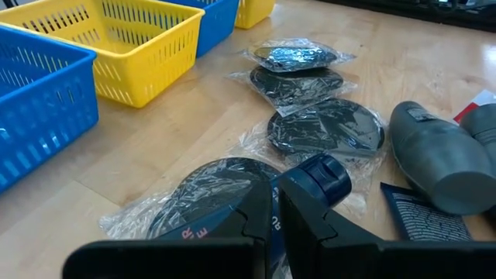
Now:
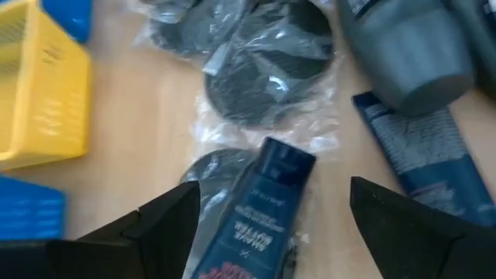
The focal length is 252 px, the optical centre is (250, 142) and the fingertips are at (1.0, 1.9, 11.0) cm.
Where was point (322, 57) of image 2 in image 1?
[370, 147]
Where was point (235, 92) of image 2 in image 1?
[291, 133]
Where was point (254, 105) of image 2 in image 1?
[302, 146]
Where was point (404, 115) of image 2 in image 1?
[427, 206]
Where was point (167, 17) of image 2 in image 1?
[272, 68]
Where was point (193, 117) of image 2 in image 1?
[245, 133]
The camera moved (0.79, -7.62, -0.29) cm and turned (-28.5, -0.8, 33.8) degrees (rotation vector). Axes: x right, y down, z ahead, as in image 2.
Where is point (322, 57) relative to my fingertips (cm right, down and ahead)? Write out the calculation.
Same point in image 1: (370, 147)
Lens distortion: small
With the camera's turn undone = (370, 147) rotated by (28.5, 0.8, -33.8) degrees = (337, -71)
Parallax in y = -71 - 57 = -128 px
Pixels from centre = -71 - 142 = -213 px
Depth = (focal length × move down - pixels from centre × move ahead) / parallax = (252 × (-7.62) - (-213) × (-0.29)) / (-128) = (-1920.24 - 61.77) / (-128) = -1982.01 / (-128) = 15.5 cm
Right of the camera = (x - centre x) × depth / focal length = (322 - 250) × 15.5 / 252 = 4.4 cm
Down from the camera = (y - centre y) × depth / focal length = (57 - 142) × 15.5 / 252 = -5.2 cm
From the fingertips = (right, down, depth) - fingertips = (4.4, -5.2, 15.5) - (1.0, 1.9, 11.0) = (3.4, -7.1, 4.5) cm
Between the fingers? no
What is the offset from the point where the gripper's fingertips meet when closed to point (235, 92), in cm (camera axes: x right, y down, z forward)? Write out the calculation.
Same point in image 1: (291, 133)
Lens distortion: small
With the camera's turn undone = (291, 133) rotated by (28.5, 0.8, -33.8) degrees = (247, -27)
Parallax in y = -27 - 92 = -119 px
Pixels from centre = -27 - 142 = -169 px
Depth = (focal length × move down - pixels from centre × move ahead) / parallax = (252 × (-7.62) - (-169) × (-0.29)) / (-119) = (-1920.24 - 49.01) / (-119) = -1969.25 / (-119) = 16.5 cm
Right of the camera = (x - centre x) × depth / focal length = (235 - 250) × 16.5 / 252 = -1.0 cm
Down from the camera = (y - centre y) × depth / focal length = (92 - 142) × 16.5 / 252 = -3.3 cm
From the fingertips = (right, down, depth) - fingertips = (-1.0, -3.3, 16.5) - (1.0, 1.9, 11.0) = (-2.0, -5.2, 5.5) cm
Between the fingers? no
